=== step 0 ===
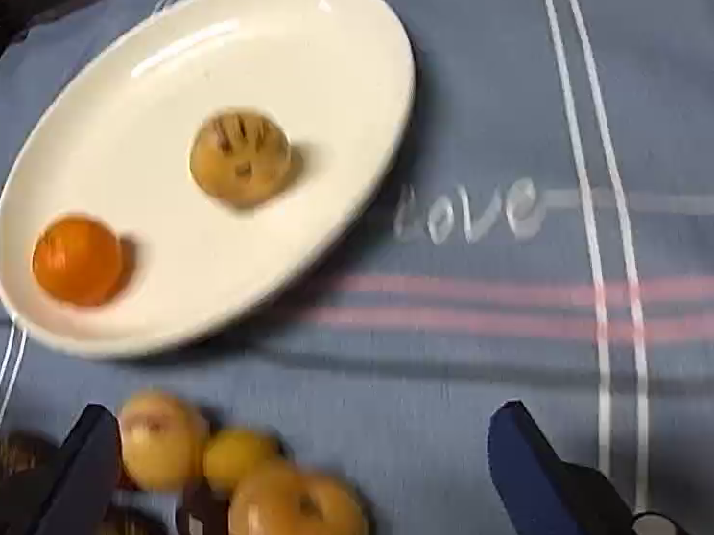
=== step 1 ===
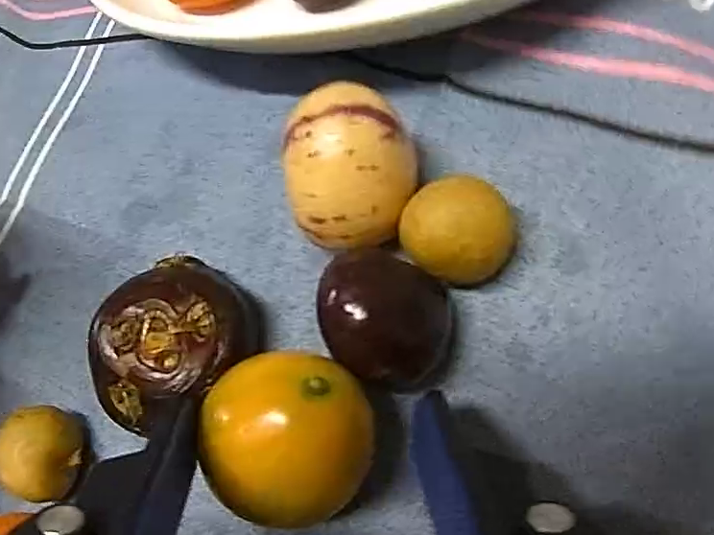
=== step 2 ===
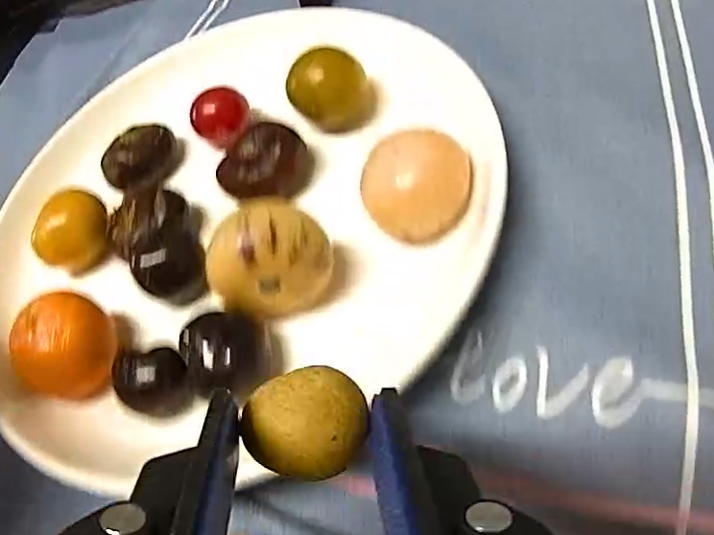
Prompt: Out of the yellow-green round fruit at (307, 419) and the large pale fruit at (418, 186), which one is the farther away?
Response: large pale fruit

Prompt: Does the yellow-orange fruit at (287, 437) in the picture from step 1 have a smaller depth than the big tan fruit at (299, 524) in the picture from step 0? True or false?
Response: true

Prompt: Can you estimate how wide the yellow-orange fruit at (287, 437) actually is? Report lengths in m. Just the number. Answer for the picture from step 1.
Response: 0.035

